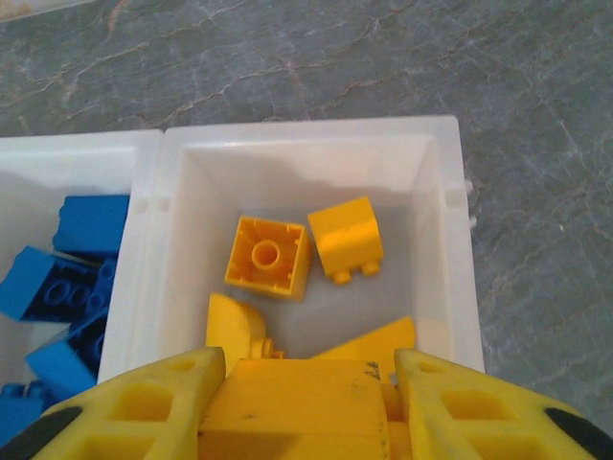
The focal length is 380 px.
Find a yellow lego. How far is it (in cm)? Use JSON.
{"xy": [346, 229], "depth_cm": 18.1}
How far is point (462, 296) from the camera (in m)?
0.125
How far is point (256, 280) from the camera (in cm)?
17.7
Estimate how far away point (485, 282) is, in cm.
20.1
